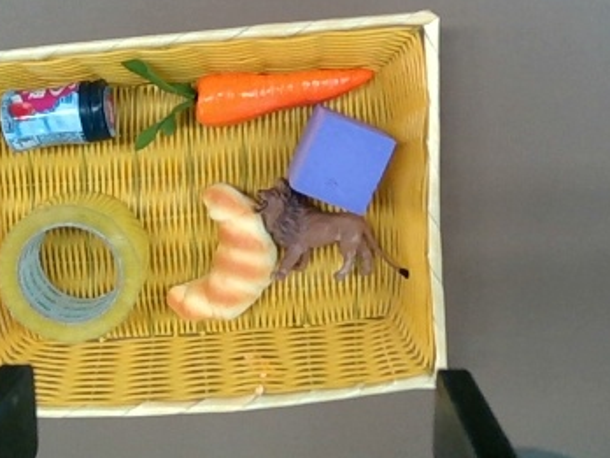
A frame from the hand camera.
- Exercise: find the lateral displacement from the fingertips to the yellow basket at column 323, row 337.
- Right: 4.5 cm
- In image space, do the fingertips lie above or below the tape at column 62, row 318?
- Below
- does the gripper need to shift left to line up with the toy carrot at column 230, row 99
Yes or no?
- Yes
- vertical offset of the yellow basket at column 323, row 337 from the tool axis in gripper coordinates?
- Down: 15.4 cm
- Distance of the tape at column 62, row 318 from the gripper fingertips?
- 41.7 cm
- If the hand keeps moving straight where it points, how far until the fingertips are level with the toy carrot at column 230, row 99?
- 36.8 cm
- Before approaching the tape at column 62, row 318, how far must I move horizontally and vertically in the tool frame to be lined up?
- Left: 16.4 cm and down: 12.6 cm
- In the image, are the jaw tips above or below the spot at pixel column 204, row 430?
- Above
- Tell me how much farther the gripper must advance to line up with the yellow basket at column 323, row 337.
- 39.0 cm
